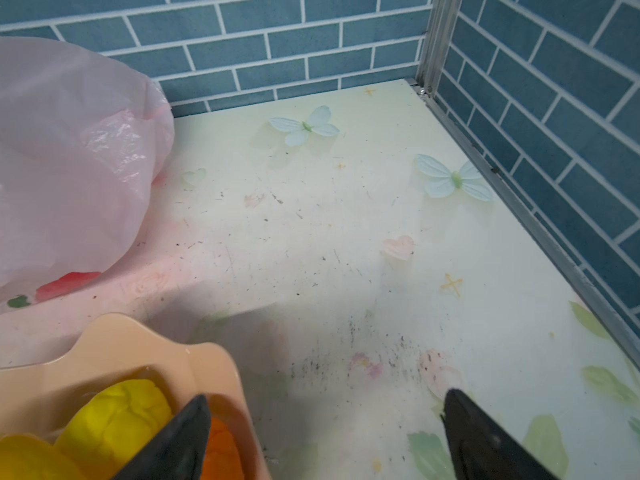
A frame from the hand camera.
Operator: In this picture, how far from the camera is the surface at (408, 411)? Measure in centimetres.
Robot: ~22.3 cm.
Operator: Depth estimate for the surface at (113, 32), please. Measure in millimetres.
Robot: ~401 mm.
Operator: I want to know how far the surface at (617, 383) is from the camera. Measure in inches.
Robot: ~9.1 in.
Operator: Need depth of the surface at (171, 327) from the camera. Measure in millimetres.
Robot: ~271 mm.
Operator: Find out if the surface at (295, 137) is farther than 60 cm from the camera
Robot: No.
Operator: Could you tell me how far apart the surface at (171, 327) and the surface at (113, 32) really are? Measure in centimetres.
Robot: ~40.8 cm.
